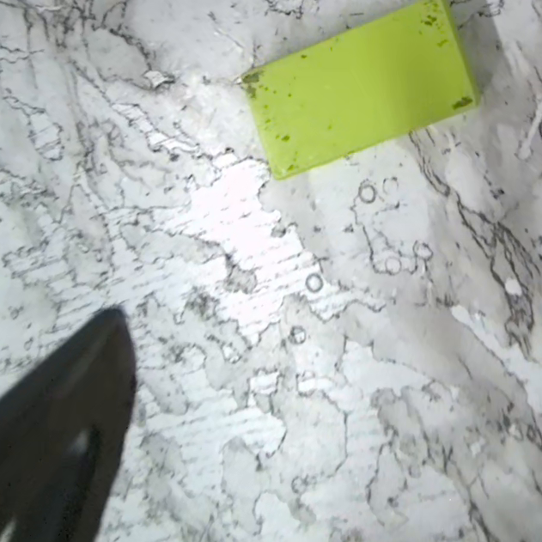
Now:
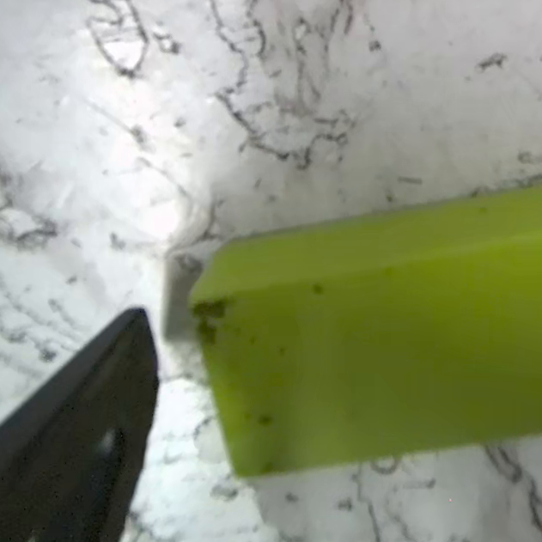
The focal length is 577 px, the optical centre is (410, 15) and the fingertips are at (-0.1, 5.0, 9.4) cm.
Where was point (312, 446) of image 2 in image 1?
[311, 150]
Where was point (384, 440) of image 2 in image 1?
[349, 140]
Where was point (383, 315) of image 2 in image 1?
[337, 65]
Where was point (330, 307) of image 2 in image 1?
[310, 64]
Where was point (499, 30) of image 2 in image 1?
out of view
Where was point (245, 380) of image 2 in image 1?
[273, 116]
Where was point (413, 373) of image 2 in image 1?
[357, 96]
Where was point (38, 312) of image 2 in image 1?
[167, 131]
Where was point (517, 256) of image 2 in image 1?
[401, 18]
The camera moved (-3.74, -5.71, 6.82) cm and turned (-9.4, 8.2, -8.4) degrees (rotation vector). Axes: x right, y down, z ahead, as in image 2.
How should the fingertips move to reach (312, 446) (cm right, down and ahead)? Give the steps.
Same point in image 1: (311, 150)
Lens distortion: small
With the camera's turn undone = (311, 150) rotated by (9.4, -8.2, 8.4) degrees = (214, 34)
Parallax in y = 34 - 446 = -412 px
Pixels from centre = 34 - 15 = 19 px
Depth = (focal length · move down - pixels from centre · move ahead) / parallax = (577 · (-5.71) - 19 · 6.82) / (-412) = (-3294.67 - 129.58) / (-412) = -3424.25 / (-412) = 8.3 cm
Right of the camera ≈ -1.4 cm
Down from the camera ≈ 5.8 cm
From the fingertips = (right, down, depth) - fingertips = (-1.4, 5.8, 8.3) - (-0.1, 5.0, 9.4) = (-1.3, 0.8, -1.1) cm
Is that point where the fingertips would close? yes
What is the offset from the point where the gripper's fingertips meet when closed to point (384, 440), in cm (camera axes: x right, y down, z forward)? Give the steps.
Same point in image 1: (349, 140)
Lens distortion: small
With the camera's turn undone = (349, 140) rotated by (9.4, -8.2, 8.4) degrees = (255, 29)
Parallax in y = 29 - 440 = -411 px
Pixels from centre = 29 - 15 = 14 px
Depth = (focal length · move down - pixels from centre · move ahead) / parallax = (577 · (-5.71) - 14 · 6.82) / (-411) = (-3294.67 - 95.48) / (-411) = -3390.15 / (-411) = 8.2 cm
Right of the camera ≈ -0.4 cm
Down from the camera ≈ 5.7 cm
From the fingertips = (right, down, depth) - fingertips = (-0.4, 5.7, 8.2) - (-0.1, 5.0, 9.4) = (-0.3, 0.7, -1.2) cm
Is that point where the fingertips would close? yes
